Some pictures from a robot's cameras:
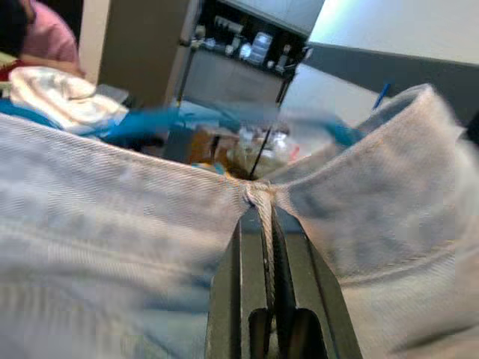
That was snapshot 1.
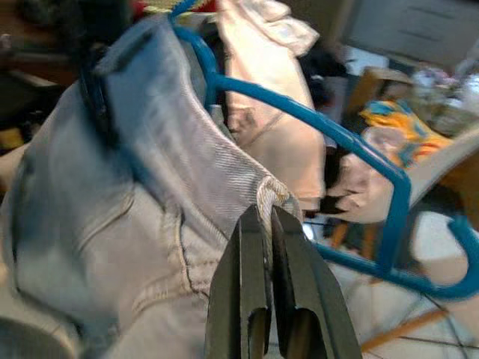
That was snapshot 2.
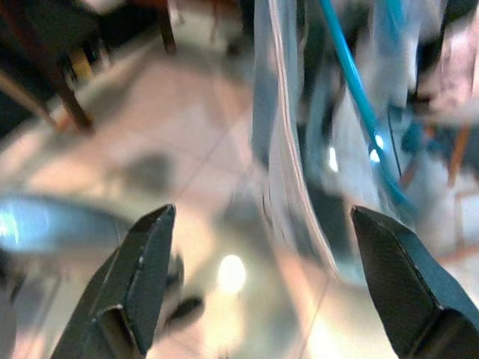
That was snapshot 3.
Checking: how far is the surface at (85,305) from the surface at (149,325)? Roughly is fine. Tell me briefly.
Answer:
Just about 2 cm.
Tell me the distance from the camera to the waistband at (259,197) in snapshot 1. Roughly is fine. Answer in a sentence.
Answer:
I'd say 10 cm.
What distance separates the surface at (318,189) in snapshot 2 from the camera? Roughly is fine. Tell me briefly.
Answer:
Estimated at 61 cm.
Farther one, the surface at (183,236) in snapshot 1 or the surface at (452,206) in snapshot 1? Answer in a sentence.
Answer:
The surface at (183,236) in snapshot 1, it's more distant.
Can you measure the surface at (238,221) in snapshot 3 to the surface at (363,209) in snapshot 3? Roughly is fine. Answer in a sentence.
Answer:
My estimate is 82 cm.
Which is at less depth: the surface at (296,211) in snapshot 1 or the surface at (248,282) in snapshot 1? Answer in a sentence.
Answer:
The surface at (248,282) in snapshot 1 is the nearer one.
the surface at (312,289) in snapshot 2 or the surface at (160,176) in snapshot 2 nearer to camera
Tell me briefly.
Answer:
Going with the surface at (312,289) in snapshot 2.
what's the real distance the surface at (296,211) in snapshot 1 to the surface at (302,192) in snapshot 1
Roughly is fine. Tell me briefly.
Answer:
About 1 cm.
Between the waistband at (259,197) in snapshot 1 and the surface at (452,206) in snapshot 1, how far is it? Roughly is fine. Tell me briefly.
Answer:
Roughly 6 cm in a straight line.
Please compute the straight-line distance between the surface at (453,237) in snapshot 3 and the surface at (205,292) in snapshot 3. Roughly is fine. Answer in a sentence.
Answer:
I'd say 73 cm.
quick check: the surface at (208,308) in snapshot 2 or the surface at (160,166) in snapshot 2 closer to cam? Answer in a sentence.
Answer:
That's the surface at (208,308) in snapshot 2.
